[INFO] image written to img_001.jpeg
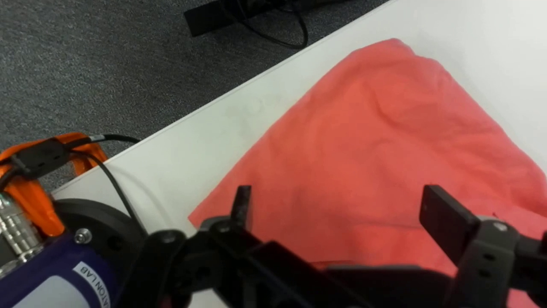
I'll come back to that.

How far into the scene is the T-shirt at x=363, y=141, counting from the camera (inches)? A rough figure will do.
About 10 in

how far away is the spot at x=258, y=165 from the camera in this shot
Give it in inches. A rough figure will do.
About 11 in

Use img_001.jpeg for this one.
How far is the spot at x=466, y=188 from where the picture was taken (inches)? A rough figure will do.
About 10 in

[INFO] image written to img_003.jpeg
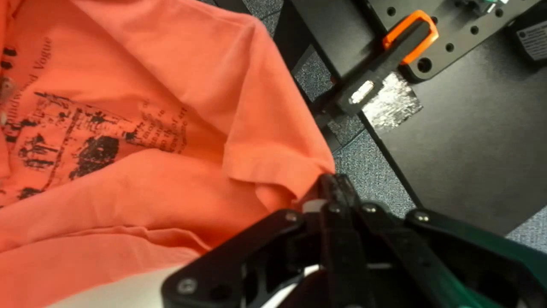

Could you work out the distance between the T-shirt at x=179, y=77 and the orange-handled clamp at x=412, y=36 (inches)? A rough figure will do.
About 7 in

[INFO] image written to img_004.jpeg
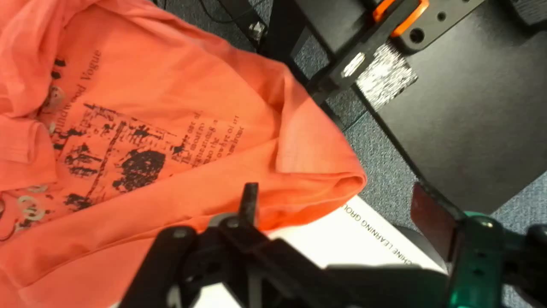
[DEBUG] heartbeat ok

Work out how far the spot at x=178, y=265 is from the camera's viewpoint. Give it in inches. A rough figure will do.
About 4 in

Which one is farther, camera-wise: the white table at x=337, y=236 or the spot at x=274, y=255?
The white table at x=337, y=236

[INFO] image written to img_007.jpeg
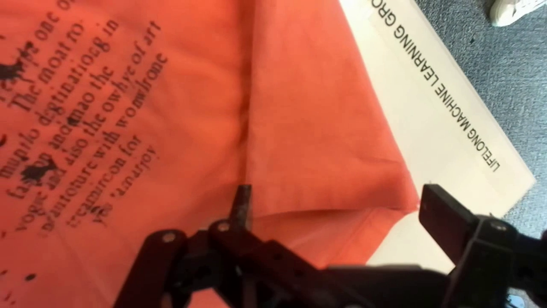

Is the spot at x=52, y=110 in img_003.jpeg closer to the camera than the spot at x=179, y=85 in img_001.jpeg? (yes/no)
Yes

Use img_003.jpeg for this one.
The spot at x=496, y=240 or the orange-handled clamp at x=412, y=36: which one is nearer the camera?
The spot at x=496, y=240

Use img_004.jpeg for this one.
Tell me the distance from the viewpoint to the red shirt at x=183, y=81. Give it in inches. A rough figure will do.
About 12 in

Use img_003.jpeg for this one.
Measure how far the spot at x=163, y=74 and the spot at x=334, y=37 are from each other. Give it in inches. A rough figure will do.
About 6 in

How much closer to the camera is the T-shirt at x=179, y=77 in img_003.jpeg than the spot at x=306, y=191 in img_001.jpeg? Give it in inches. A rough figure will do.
2 in

